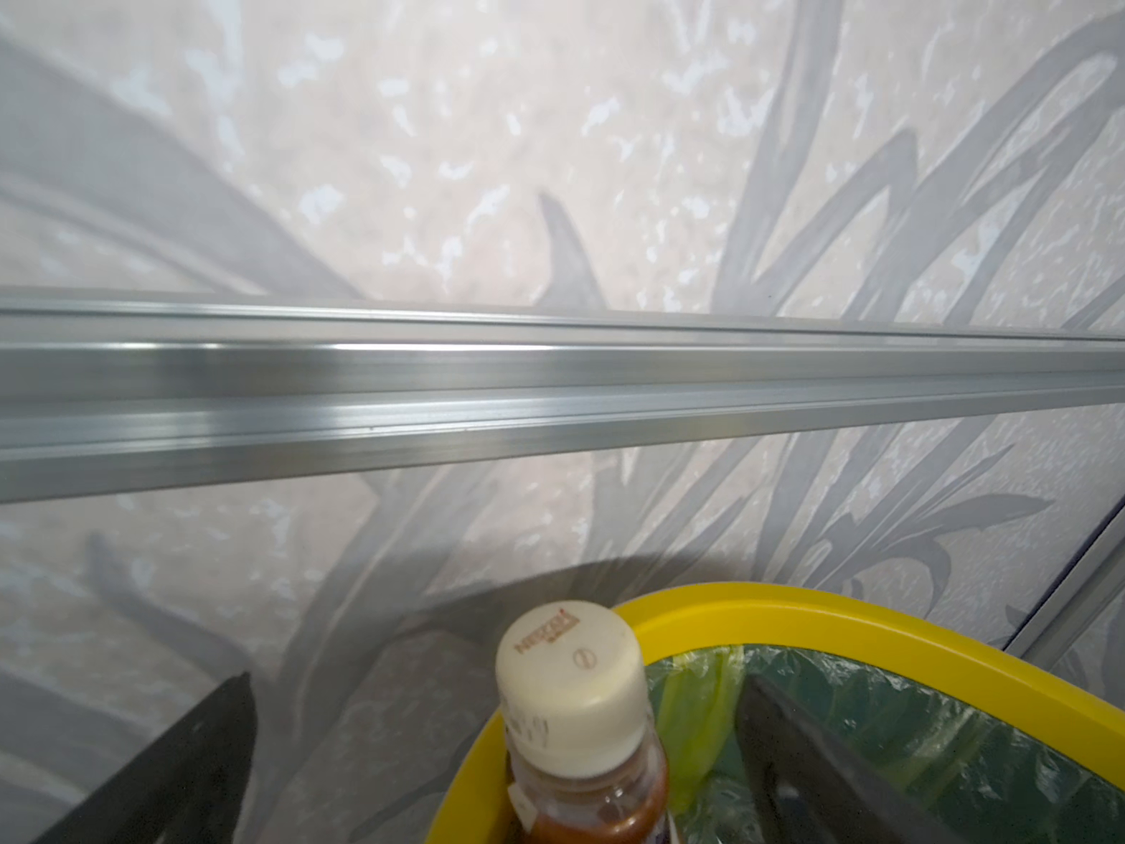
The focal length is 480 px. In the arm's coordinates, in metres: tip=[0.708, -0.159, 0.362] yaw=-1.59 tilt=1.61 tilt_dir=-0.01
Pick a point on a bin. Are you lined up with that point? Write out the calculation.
Bin: pixel (710, 614)
Going straight down, the gripper lands at: (491, 708)
Error right in the picture ≈ 0.089 m
Error up in the picture ≈ 0.074 m
Picture right, in the arm's axes = (cos(yaw), sin(yaw)) = (cos(-1.59), sin(-1.59)) = (-0.019, -1.000)
Picture up, in the arm's axes = (-sin(yaw), cos(yaw)) = (1.000, -0.019)
Move = error right × picture right + error up × picture up = 0.089 × (-0.019, -1.000) + 0.074 × (1.000, -0.019) = (0.072, -0.090) m
New position = tip + move = (0.708, -0.159) + (0.072, -0.090) = (0.780, -0.249) m
Distance to move = √(0.072² + (-0.090)²) = 0.115 m
Lined up (within 0.02 m)? 0.115 ≥ 0.02, so no
